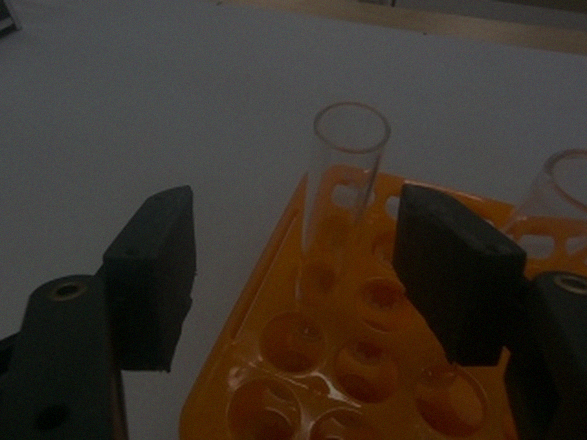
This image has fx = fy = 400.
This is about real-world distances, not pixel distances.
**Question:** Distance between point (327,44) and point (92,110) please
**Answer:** 19.8 cm.

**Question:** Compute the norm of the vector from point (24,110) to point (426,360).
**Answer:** 29.9 cm.

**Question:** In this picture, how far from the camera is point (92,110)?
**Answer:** 27.2 cm.

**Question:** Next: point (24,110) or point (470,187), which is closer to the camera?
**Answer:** Point (470,187).

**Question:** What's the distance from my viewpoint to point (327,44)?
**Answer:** 34.2 cm.

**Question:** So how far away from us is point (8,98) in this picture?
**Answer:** 27.9 cm.

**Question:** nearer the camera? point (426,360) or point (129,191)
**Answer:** Point (426,360).

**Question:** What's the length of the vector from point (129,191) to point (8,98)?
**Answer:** 14.9 cm.

